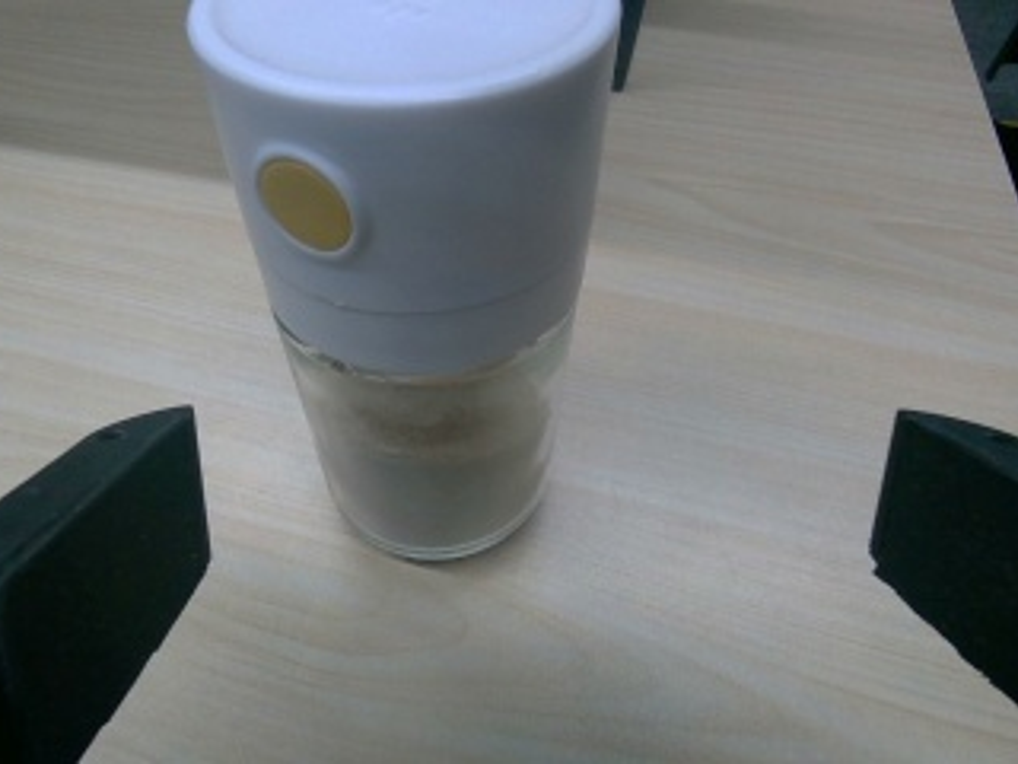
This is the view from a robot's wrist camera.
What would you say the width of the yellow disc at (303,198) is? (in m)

0.017 m

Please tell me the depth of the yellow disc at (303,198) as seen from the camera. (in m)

0.109 m

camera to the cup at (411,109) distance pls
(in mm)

97 mm

